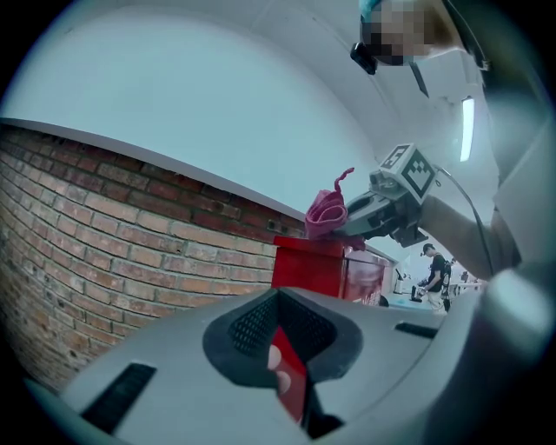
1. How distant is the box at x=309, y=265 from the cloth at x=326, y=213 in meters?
approximately 0.108 metres
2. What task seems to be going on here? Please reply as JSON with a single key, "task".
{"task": "handling a pink cloth at a red box with a gripper"}
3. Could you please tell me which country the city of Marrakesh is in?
Morocco
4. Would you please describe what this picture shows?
A fisheye view from a gripper shows another gripper holding a pink cloth at a red box, with a brick wall behind and people in the background.
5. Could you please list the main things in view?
Brick wall, red box, pink cloth, grippers, people
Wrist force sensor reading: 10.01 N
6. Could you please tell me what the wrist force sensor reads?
The wrist force sensor reads 10.01 N.
